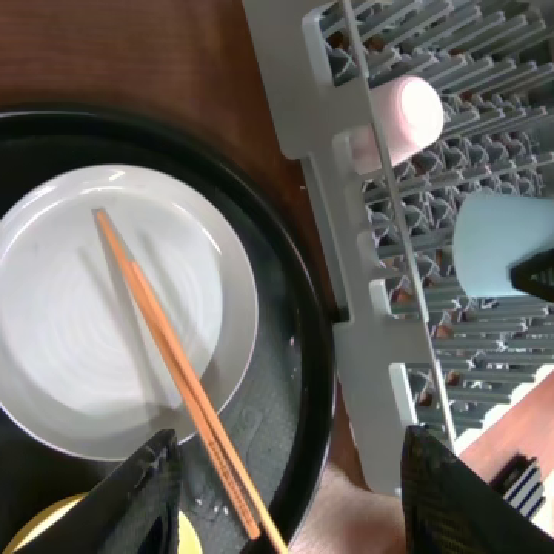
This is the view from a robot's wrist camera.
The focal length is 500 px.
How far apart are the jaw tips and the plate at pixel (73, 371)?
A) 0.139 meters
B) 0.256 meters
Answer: B
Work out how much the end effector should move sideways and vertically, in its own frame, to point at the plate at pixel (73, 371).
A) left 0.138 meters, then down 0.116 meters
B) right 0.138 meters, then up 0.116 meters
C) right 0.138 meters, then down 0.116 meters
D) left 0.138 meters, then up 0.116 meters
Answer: A
